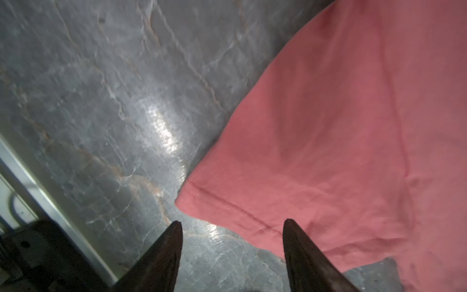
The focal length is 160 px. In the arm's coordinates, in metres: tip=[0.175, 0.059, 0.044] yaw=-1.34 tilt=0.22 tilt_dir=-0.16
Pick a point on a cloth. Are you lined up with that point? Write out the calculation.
Cloth: pixel (339, 150)
Where the gripper would land: (228, 194)
Gap right in the image ≈ 0.089 m
Gap up in the image ≈ 0.033 m
Image right, in the arm's axes = (cos(yaw), sin(yaw)) = (cos(-1.34), sin(-1.34)) = (0.229, -0.973)
Image up, in the arm's axes = (-sin(yaw), cos(yaw)) = (0.973, 0.229)
Move = gap right · image right + gap up · image up = 0.089 · (0.229, -0.973) + 0.033 · (0.973, 0.229) = (0.052, -0.079) m
New position = tip + move = (0.175, 0.059) + (0.052, -0.079) = (0.227, -0.020) m
Length of the move = √(0.052² + (-0.079)²) = 0.095 m
Lined up (within 0.02 m)? 0.095 ≥ 0.02, so no
